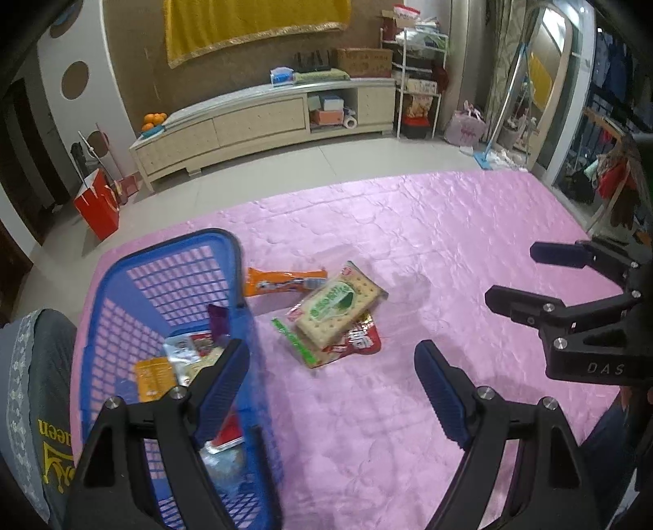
- the depth at the pink cloth at pixel x=429, y=228?
(A) 368 millimeters
(B) 192 millimeters
(C) 100 millimeters
- A
- Depth of the blue basket at pixel x=229, y=253 from the viewer?
(A) 132 millimeters
(B) 91 millimeters
(C) 193 millimeters
(D) 62 millimeters
- C
- In this picture, how far from the camera is the orange packet at pixel x=282, y=282?
(A) 942 millimeters
(B) 636 millimeters
(C) 290 millimeters
(D) 429 millimeters
- C
- I want to know how far the surface at x=459, y=175 is from the camera.
(A) 774 millimeters
(B) 2194 millimeters
(C) 1303 millimeters
(D) 460 millimeters
- D
- Is the surface at x=490, y=290 in front of the surface at x=484, y=213, as seen from the camera?
(A) No
(B) Yes
- B
